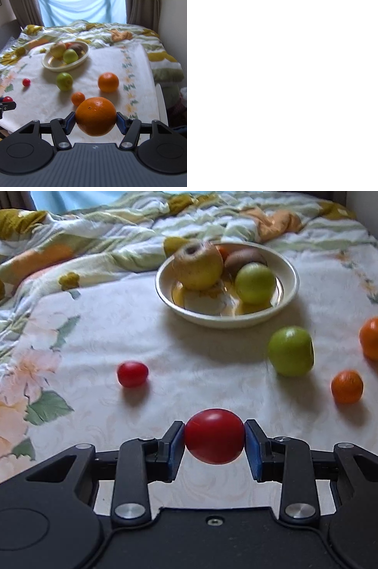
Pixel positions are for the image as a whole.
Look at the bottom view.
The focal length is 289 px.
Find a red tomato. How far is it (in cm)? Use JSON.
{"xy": [214, 435], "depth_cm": 13.4}
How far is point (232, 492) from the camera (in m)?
0.233
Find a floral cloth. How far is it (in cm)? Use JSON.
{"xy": [176, 371], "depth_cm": 32.2}
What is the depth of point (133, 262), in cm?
78.0
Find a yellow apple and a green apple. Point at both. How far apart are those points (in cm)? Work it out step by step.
Yellow apple: at (198, 268), depth ≈ 36.2 cm
Green apple: at (255, 283), depth ≈ 35.0 cm
Offset across the image ≈ 7.5 cm
Depth offset = 36.2 - 35.0 = 1.2 cm
Straight-line distance = √(offset across the image² + depth offset²) = √(7.5² + 1.2²) = 7.6 cm
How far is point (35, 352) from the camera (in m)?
0.353
